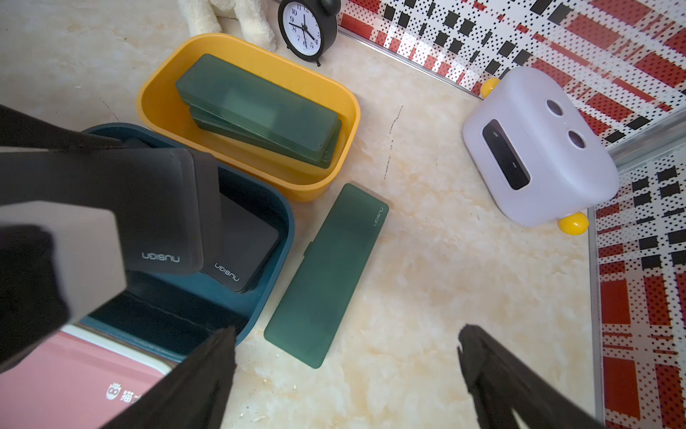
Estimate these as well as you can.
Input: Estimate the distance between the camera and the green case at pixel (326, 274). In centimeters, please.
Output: 28.3 cm
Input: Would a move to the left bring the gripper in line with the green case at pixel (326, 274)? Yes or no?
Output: Yes
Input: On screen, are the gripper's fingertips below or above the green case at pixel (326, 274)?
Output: Below
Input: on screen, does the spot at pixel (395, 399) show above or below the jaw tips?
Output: Below
